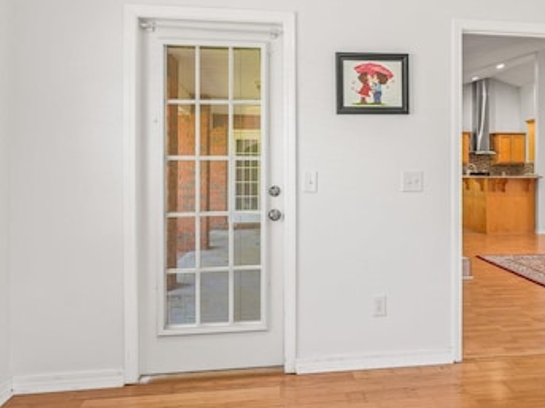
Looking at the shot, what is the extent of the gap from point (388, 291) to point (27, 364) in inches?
77.7

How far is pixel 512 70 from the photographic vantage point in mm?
8668

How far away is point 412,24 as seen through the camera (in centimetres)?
285

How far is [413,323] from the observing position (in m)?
2.95

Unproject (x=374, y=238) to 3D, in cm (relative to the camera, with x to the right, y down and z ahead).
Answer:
(60, 21, 292)

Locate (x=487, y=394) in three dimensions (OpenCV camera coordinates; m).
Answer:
(1.11, 0.99, 2.52)

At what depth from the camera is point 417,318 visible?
2.95 meters

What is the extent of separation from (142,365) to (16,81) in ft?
5.48

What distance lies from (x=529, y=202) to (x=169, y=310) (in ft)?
23.0

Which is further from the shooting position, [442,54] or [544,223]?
[544,223]

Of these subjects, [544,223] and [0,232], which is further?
[544,223]

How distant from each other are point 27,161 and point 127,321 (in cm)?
100

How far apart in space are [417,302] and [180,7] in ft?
7.07

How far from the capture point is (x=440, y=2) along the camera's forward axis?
112 inches

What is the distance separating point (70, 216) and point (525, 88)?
9.10 meters

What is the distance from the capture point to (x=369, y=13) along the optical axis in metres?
2.85

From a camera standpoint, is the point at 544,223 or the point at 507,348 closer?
the point at 507,348

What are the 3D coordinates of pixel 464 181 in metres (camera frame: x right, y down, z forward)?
(3.39, -0.39, 8.50)

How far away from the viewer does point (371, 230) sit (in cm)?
292

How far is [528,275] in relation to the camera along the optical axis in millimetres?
4985

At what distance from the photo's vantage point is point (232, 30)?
2.94 m
